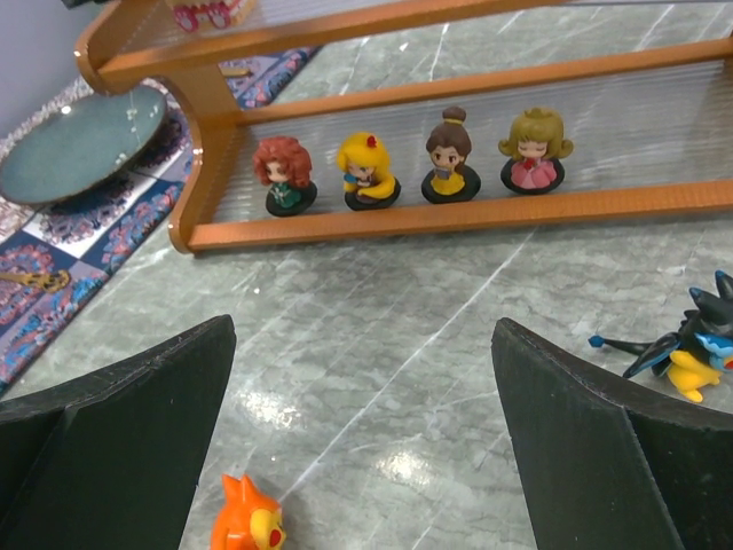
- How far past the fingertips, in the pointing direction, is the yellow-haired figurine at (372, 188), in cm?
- The yellow-haired figurine at (372, 188): 19.2 centimetres.
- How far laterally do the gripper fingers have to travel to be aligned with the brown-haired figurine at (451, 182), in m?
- Something like 0.062 metres to the right.
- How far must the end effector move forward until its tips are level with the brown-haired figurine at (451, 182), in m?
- I'd say 0.191 metres.
